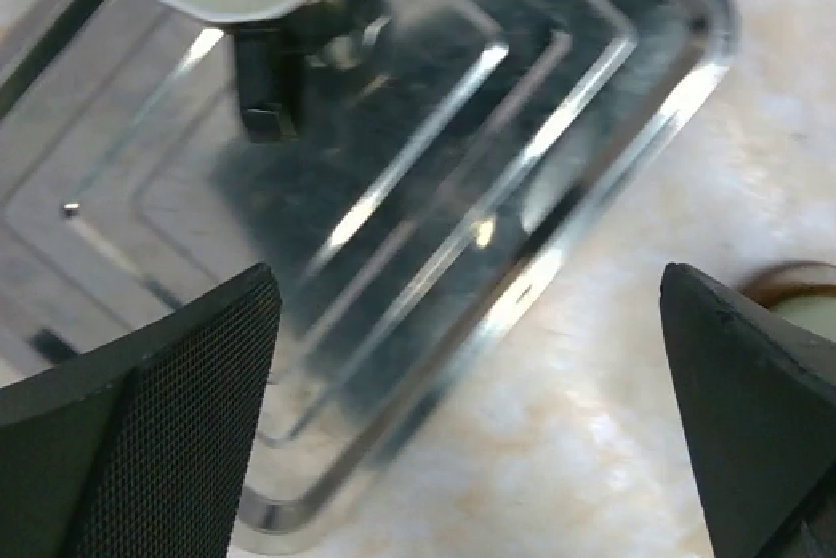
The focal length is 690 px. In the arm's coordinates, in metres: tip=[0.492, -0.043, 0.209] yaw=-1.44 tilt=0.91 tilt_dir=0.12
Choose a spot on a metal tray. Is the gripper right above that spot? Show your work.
Metal tray: at (82, 193)
Where the gripper would land: (463, 248)
Offset right in the image ~ -0.178 m
Offset up in the image ~ 0.023 m
Image right, in the arm's axes = (cos(yaw), sin(yaw)) = (cos(-1.44), sin(-1.44)) = (0.130, -0.991)
Image up, in the arm's axes = (-sin(yaw), cos(yaw)) = (0.991, 0.130)
Move = offset right * image right + offset up * image up = -0.178 * (0.130, -0.991) + 0.023 * (0.991, 0.130) = (0.000, 0.179) m
Target = tip + move = (0.492, -0.043) + (0.000, 0.179) = (0.492, 0.136) m
Length of the move = sqrt(0.000**2 + 0.179**2) = 0.179 m
Lined up (within 0.02 m)? 0.179 >= 0.02, so no
